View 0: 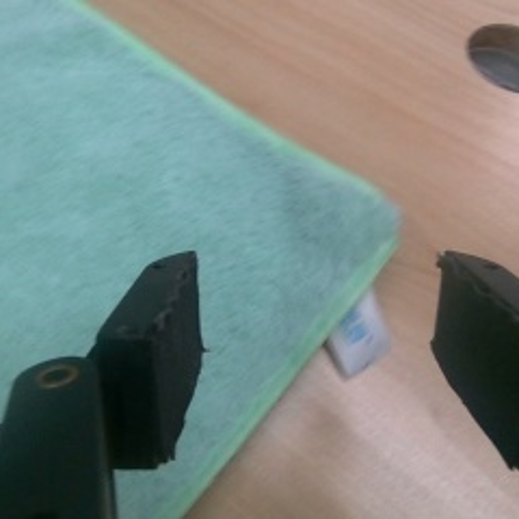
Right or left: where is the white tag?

right

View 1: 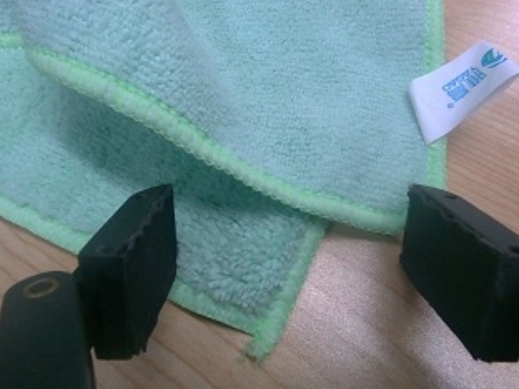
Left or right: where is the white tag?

right

